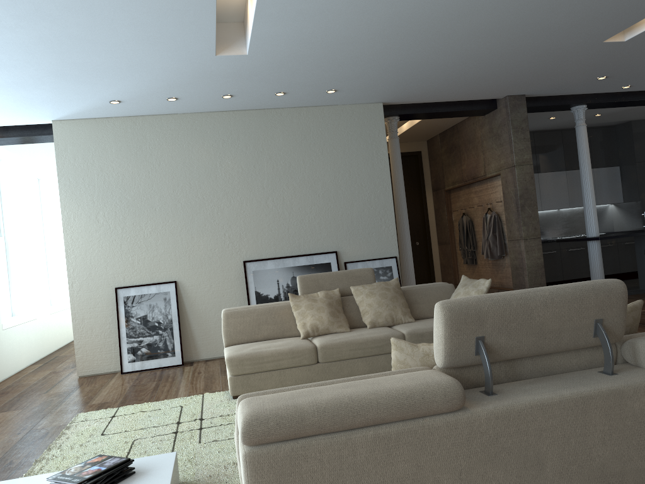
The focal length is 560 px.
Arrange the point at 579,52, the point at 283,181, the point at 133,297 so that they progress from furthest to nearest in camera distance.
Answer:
the point at 283,181 > the point at 133,297 > the point at 579,52

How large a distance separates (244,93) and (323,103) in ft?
3.84

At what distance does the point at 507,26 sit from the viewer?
501 centimetres

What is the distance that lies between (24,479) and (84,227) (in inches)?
163

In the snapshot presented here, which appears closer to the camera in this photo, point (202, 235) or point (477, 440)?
point (477, 440)

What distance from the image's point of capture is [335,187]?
7.11m

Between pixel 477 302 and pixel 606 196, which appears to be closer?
pixel 477 302

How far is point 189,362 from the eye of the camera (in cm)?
667

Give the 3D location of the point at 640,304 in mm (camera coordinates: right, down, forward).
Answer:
(1367, 267, 2403)

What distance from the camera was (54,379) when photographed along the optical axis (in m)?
6.53

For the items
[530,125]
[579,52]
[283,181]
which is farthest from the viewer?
[530,125]

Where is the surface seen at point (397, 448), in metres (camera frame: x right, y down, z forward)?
(0.24, 0.67, 1.81)

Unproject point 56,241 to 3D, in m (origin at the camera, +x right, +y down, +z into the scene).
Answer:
(-4.88, -0.02, 10.24)

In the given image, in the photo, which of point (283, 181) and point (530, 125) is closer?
point (283, 181)

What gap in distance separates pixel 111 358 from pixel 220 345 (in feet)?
4.10

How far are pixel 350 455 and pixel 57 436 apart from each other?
324 cm

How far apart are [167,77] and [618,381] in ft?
15.6

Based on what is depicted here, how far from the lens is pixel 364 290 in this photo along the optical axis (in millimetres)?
5422

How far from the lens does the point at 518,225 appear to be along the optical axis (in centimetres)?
766

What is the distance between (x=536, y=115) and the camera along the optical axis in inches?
360

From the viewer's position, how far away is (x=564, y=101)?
8.11 m

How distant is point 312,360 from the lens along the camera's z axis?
4746mm

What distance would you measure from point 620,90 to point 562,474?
7616 millimetres
